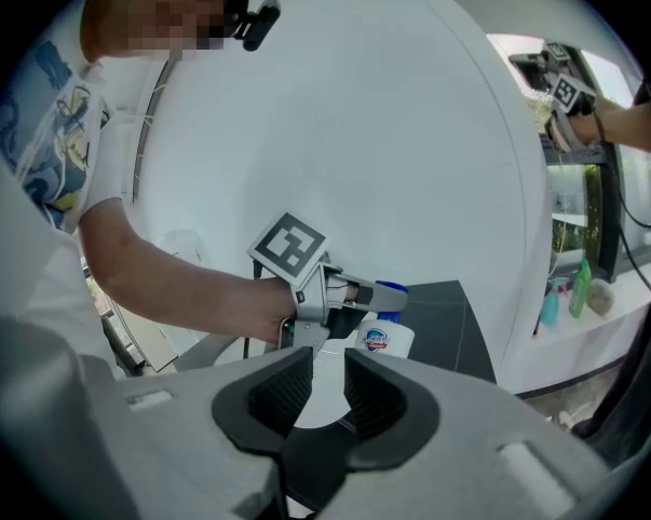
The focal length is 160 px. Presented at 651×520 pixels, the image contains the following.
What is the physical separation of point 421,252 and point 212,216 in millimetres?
935

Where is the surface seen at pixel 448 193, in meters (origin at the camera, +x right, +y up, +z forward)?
(0.282, 0.156, 0.310)

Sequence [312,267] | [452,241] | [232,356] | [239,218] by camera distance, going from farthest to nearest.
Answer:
[239,218], [232,356], [452,241], [312,267]

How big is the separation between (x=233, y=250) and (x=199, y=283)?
0.685 meters

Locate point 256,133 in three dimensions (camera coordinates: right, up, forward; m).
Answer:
(-0.240, 0.445, 0.467)

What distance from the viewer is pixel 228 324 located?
0.503 ft

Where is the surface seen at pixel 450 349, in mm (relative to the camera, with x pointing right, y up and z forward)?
(198, -139, 198)

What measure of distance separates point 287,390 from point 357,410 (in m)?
0.047

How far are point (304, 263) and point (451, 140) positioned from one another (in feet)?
1.379

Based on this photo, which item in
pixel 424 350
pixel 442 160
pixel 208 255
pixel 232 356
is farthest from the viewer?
pixel 208 255

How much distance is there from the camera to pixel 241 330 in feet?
0.518

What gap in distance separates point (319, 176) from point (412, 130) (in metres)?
0.267

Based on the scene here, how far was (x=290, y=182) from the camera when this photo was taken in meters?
0.480

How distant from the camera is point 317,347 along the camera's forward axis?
0.161 m

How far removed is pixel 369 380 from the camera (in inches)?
2.78

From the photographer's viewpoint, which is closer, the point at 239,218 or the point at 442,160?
the point at 442,160

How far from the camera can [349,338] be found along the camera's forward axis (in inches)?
16.61

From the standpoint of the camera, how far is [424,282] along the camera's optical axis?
0.401 m

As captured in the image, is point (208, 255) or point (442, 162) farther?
point (208, 255)

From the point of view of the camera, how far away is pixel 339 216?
452mm

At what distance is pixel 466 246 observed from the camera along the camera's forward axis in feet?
1.069

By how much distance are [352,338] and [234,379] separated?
0.409m

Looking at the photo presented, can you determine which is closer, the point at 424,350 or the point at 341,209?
the point at 424,350
